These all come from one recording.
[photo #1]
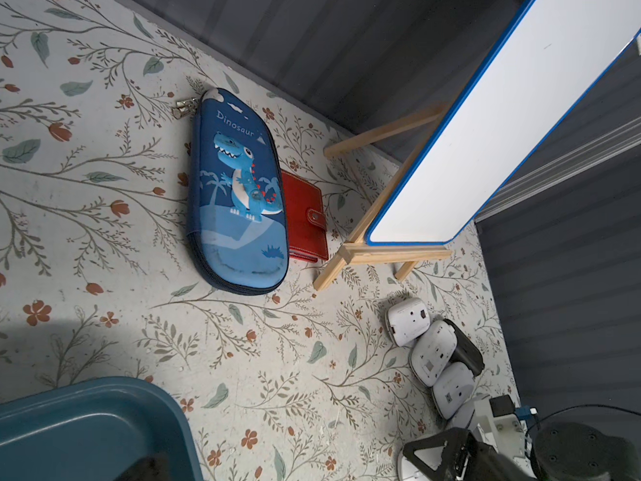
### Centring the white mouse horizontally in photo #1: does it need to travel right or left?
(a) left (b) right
(a)

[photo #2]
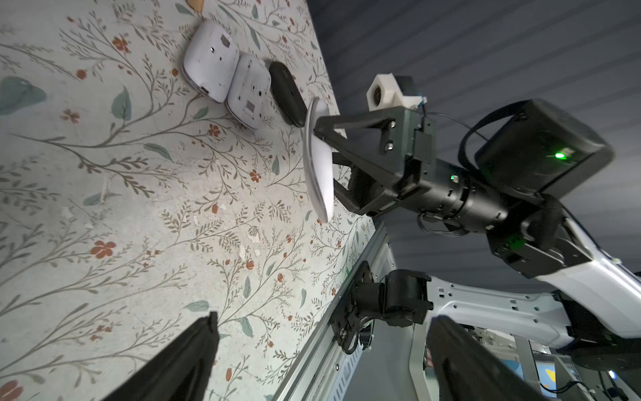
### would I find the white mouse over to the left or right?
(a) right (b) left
(b)

